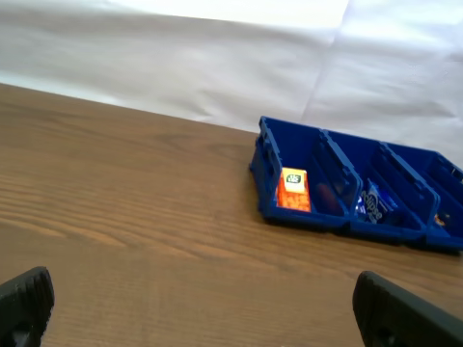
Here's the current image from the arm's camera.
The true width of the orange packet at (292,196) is 3.9cm.
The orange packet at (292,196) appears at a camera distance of 38.5cm.
